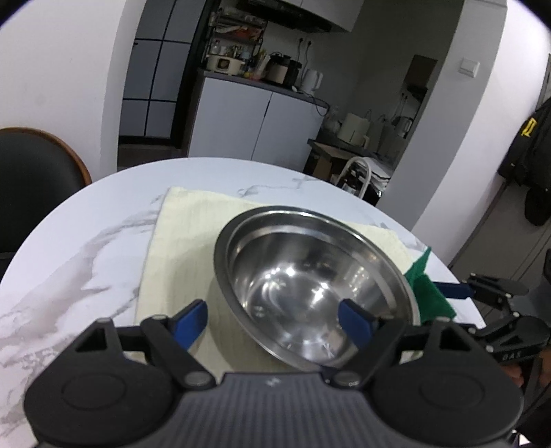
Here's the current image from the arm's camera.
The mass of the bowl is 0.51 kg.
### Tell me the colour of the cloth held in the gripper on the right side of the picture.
The cloth is green.

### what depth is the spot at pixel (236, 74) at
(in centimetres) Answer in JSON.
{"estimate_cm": 147.9}

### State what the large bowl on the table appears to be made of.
The bowl appears to be made of shiny metal, probably stainless steel.

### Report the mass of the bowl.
The mass of the bowl is 0.51 kg.

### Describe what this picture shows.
A shiny bowl sits on a pale yellow cloth on a round white marble-patterned table, with black gripper parts in the foreground, another gripper holding a green cloth on the right, and a kitchen area in the background.

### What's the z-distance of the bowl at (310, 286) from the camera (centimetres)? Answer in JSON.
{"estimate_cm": 20.6}

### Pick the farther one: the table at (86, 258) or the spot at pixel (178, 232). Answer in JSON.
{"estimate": "spot at pixel (178, 232)"}

